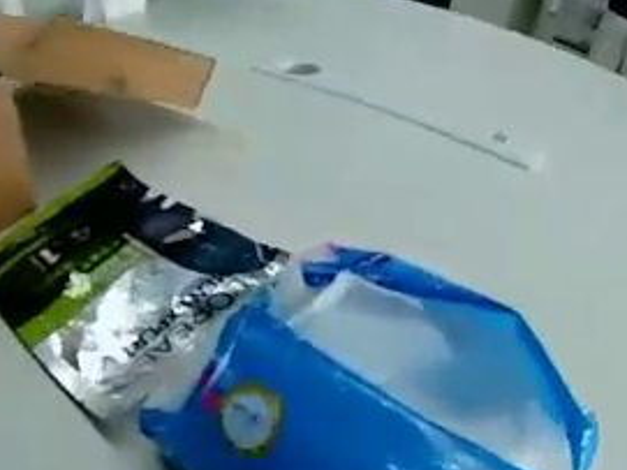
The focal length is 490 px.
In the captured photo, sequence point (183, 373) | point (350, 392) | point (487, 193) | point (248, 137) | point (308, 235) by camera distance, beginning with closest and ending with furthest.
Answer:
1. point (350, 392)
2. point (183, 373)
3. point (308, 235)
4. point (487, 193)
5. point (248, 137)

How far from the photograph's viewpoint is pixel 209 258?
237mm

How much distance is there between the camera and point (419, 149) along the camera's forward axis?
358mm

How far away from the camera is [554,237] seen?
28.3cm

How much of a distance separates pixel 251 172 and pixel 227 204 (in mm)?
39

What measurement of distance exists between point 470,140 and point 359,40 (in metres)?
0.301

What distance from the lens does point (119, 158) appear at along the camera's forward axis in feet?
1.058

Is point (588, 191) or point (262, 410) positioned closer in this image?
point (262, 410)

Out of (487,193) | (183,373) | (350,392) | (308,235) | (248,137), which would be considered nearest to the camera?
(350,392)

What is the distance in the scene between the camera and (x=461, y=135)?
0.389m

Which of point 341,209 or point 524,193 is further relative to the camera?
point 524,193

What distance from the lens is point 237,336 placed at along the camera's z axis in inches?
4.90

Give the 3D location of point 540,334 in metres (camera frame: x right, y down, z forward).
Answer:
(0.109, 0.046, 0.213)

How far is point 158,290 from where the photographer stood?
0.716 feet

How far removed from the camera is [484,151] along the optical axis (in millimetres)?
373

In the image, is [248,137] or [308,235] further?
[248,137]

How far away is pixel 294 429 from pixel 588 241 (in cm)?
25.7

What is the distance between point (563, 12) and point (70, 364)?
3.129 meters

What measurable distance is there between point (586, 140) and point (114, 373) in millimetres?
461

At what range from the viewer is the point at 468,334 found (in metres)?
0.122

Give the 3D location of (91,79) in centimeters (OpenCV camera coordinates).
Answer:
(-13.7, -9.9, 26.9)

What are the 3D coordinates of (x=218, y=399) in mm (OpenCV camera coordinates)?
(-25, 41, 119)

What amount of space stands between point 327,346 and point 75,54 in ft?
0.779
